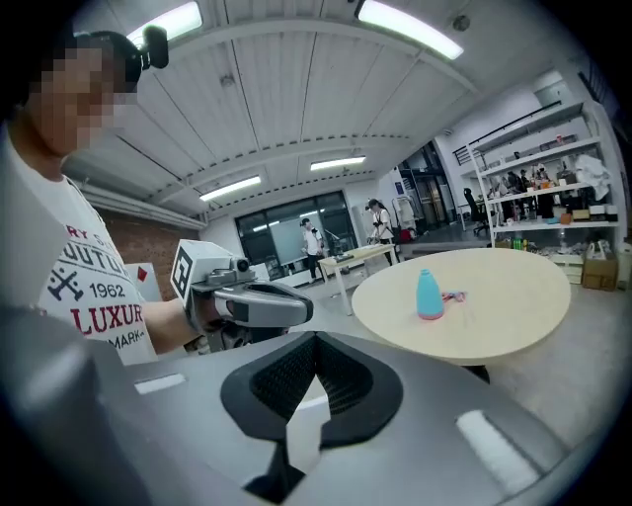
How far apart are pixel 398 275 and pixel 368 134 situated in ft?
10.01

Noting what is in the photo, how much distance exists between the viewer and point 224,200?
3491 millimetres

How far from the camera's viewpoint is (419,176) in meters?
4.99

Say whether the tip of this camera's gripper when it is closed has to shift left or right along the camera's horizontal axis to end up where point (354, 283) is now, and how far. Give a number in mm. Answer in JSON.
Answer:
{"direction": "right", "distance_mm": 861}

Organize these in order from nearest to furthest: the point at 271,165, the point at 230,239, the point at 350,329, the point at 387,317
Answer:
the point at 387,317 → the point at 350,329 → the point at 271,165 → the point at 230,239

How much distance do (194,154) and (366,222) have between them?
13.916 ft

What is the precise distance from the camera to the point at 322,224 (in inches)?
184.72

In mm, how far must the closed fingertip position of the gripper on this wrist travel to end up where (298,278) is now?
4443

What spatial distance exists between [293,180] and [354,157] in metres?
1.75

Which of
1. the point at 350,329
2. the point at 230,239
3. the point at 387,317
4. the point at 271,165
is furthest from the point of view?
the point at 230,239

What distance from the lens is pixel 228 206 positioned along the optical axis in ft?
12.77

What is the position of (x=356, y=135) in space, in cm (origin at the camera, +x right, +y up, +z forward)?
(78.9, 236.3, 240.2)

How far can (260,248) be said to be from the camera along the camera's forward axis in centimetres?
438.5

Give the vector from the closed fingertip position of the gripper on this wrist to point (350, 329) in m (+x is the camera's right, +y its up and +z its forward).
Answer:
(0.429, -0.869, 1.649)

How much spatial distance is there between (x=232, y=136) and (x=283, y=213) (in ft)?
9.41

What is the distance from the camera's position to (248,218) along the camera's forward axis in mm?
4272

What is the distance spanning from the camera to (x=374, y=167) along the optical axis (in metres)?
4.03

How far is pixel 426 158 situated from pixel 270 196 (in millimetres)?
6751

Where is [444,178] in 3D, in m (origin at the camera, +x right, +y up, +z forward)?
(5.961, 3.642, 5.199)

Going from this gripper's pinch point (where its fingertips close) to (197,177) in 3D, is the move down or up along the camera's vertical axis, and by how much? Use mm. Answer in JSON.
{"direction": "up", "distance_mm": 1443}

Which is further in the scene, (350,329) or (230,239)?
(230,239)

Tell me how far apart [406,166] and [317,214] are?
166.55 inches

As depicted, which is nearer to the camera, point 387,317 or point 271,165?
point 387,317

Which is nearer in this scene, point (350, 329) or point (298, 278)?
point (350, 329)

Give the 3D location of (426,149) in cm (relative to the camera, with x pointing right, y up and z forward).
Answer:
(485.1, 474.3, 488.9)

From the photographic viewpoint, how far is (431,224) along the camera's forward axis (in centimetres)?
518.5

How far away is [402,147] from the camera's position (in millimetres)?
2891
